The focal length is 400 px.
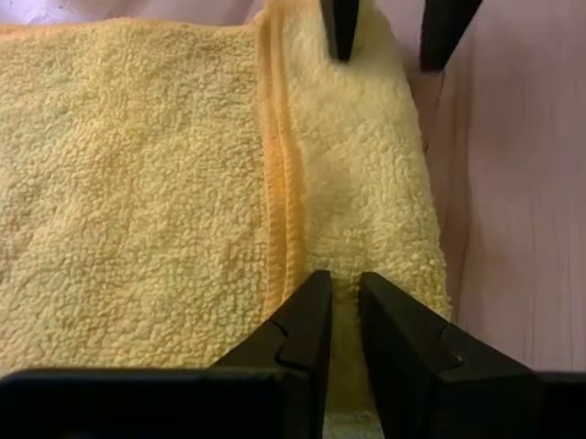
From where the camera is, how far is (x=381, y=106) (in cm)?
13.5

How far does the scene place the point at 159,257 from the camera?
0.122 metres

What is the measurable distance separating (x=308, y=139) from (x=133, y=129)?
2.47 inches

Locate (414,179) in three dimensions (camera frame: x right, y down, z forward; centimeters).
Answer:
(3.8, -1.2, 12.1)

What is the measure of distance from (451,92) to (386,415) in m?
0.123

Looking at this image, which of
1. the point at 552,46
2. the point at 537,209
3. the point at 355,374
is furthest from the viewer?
the point at 552,46

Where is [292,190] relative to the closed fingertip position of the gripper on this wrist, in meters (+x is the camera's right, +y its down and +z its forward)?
(-0.017, -0.029, 0.015)

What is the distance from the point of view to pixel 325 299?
85 millimetres

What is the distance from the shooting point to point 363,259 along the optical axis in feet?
0.369

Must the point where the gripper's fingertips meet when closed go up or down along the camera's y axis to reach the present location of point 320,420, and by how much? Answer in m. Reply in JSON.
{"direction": "down", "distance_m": 0.021}

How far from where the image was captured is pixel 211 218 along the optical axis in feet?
0.415

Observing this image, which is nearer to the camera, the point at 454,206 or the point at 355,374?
the point at 355,374

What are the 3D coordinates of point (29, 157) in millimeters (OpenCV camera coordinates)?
(-91, -21, 141)

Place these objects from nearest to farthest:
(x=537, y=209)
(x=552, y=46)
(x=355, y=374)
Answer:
(x=355, y=374) → (x=537, y=209) → (x=552, y=46)

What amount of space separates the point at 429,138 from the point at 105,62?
12.7 centimetres

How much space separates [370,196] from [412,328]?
0.184 ft

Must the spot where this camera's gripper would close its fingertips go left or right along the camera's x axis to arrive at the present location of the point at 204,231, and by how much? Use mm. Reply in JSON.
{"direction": "left", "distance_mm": 44}

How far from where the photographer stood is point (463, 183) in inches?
5.23

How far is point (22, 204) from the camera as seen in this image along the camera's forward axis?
0.437ft

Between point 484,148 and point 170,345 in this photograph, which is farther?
point 484,148

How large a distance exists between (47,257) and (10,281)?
0.012 m

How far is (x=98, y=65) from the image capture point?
6.19 inches

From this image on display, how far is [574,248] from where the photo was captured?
12.1 centimetres

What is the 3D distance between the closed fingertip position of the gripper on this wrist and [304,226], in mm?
24

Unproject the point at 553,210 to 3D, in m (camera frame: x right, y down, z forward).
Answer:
(0.088, -0.003, 0.128)

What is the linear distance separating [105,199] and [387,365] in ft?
0.335

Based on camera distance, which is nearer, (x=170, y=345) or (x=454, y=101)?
(x=170, y=345)
